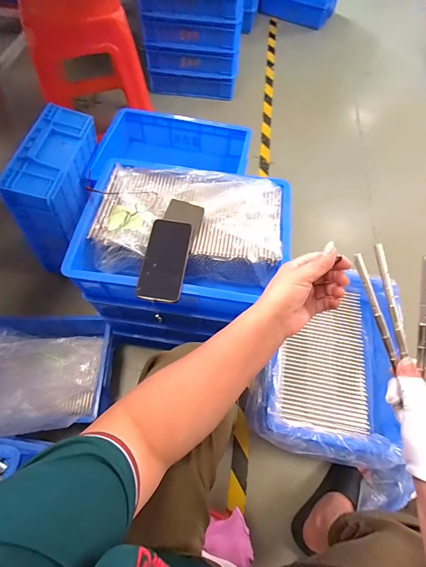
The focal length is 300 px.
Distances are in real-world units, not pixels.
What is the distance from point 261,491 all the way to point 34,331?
69.3 cm

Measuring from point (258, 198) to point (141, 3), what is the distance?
107.9 cm

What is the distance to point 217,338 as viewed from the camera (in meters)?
0.359

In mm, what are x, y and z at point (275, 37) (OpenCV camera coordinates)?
(350, -1368, 1690)

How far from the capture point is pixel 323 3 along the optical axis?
1.646 metres

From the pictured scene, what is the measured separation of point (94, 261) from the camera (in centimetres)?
60.5

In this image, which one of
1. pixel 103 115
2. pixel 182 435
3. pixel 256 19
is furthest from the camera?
pixel 256 19

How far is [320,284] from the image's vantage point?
412 mm

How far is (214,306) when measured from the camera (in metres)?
0.653

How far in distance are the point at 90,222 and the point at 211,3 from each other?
1.114 m

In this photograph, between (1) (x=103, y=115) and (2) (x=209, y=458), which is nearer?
(2) (x=209, y=458)

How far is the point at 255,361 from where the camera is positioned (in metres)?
0.352

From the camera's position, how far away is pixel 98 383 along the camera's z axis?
735mm

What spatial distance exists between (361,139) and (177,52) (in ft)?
2.895

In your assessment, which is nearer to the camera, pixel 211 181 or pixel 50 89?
pixel 211 181

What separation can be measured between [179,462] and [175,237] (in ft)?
1.185

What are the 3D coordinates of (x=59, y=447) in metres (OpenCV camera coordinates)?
(-0.136, 0.145, 0.268)

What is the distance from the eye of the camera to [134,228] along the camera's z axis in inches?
23.95

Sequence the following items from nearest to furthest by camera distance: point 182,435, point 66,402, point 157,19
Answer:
1. point 182,435
2. point 66,402
3. point 157,19

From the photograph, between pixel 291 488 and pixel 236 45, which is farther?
pixel 236 45

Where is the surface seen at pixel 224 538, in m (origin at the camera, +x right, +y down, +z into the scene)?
(0.019, 0.437, 0.520)

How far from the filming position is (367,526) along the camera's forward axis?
433mm

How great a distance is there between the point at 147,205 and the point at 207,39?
1057 millimetres
